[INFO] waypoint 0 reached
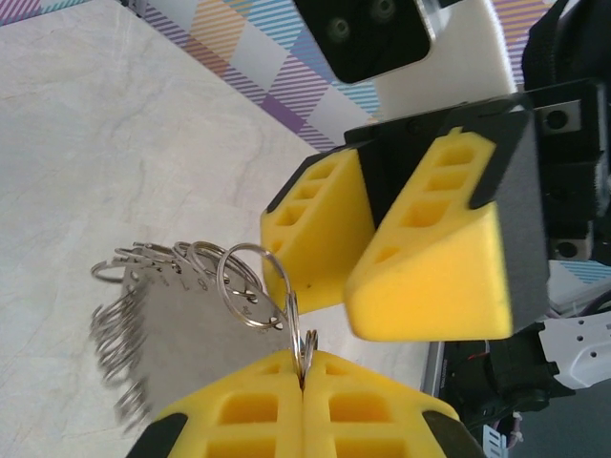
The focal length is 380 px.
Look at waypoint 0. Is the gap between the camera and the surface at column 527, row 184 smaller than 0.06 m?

no

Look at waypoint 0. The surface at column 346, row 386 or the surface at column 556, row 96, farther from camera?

surface at column 556, row 96

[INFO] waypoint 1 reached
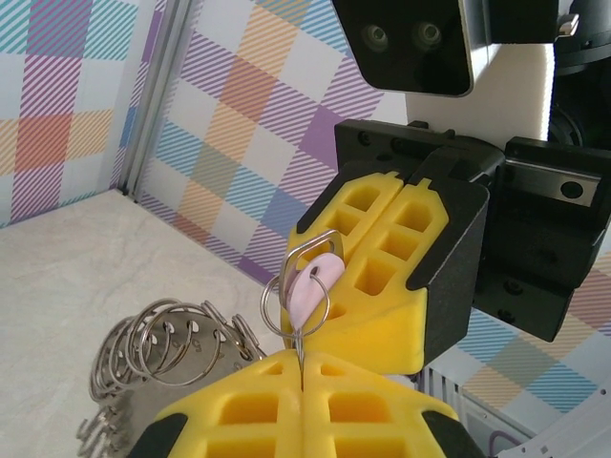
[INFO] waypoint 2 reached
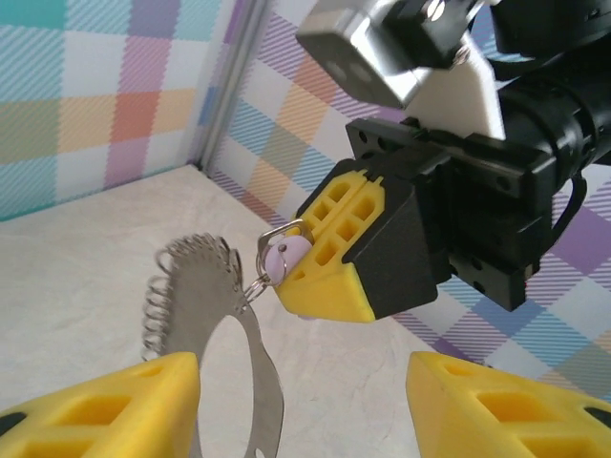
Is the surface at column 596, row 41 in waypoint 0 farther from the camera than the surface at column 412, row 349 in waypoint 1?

yes

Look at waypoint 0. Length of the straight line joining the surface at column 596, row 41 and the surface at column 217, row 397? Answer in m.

0.190

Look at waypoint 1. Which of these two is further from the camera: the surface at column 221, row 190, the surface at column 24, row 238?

surface at column 221, row 190

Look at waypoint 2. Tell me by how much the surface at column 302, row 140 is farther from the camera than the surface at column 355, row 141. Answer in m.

0.558

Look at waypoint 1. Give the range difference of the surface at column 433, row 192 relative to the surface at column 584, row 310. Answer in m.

-0.524

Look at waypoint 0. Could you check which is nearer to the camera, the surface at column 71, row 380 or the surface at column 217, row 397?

surface at column 217, row 397

